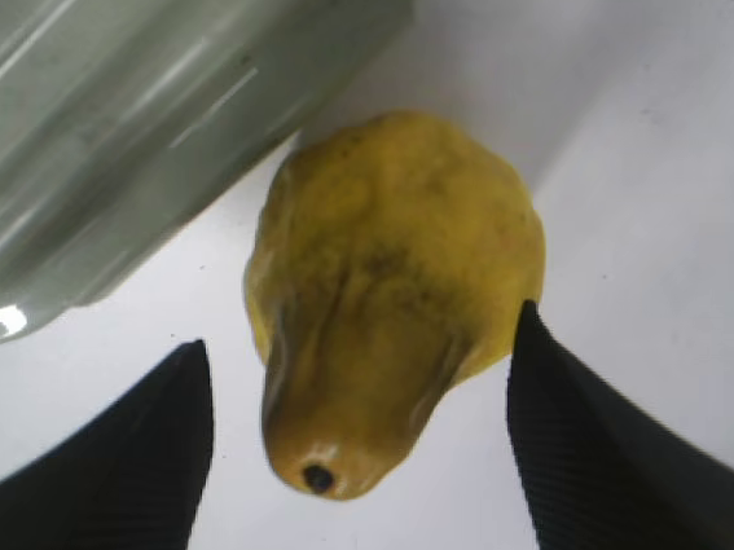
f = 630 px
Q: Can you tell how far the pear at pixel (386, 311) is from the camera? No need to be exact.
A: 5 inches from the camera.
Q: From where this photo was taken, how far away is point (532, 546)? No need to be exact.
A: I'd say 10 inches.
Q: Farther one, point (92, 113) or point (317, 187)?
A: That's point (317, 187).
Q: Is point (324, 278) nearer the camera than point (658, 544), or is it the reverse?
A: Looks like point (658, 544).
